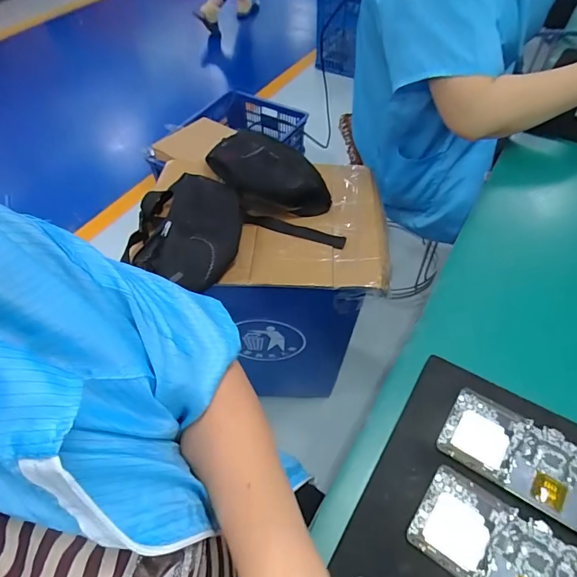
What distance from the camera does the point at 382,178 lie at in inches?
37.93

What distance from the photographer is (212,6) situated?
7.287 ft

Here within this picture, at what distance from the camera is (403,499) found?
36.5 centimetres

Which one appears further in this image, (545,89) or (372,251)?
(372,251)

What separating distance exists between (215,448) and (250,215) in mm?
533

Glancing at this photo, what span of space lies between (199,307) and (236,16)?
2.60 meters

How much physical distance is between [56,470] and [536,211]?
26.07 inches

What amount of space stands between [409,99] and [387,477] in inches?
25.99

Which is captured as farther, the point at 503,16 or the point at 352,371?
the point at 352,371

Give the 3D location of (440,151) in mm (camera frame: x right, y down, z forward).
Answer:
(310, -281, 855)

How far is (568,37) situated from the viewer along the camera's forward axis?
841mm

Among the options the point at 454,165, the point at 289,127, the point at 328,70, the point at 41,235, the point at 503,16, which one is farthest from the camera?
the point at 328,70

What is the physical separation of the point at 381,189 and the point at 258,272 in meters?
0.44

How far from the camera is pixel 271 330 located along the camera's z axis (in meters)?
0.88

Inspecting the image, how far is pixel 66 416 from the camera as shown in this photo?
0.610 feet

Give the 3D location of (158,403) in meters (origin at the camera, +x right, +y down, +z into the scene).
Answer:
(-0.090, 0.080, 0.290)

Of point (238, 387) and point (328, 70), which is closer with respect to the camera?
point (238, 387)

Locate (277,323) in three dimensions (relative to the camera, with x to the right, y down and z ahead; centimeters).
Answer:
(-2.4, 7.1, 85.3)

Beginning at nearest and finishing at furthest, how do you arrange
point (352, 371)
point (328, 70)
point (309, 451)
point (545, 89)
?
point (545, 89) < point (309, 451) < point (352, 371) < point (328, 70)

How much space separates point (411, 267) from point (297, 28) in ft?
5.89

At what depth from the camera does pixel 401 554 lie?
1.116 ft

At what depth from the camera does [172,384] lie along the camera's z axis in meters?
0.29

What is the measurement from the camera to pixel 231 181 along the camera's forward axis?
813mm
